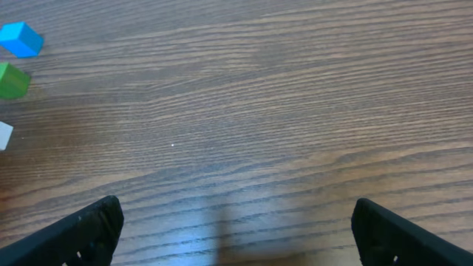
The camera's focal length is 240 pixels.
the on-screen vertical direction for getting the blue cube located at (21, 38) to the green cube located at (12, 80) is down
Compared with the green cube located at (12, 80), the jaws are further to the right in the image.
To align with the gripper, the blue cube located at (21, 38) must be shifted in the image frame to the right.
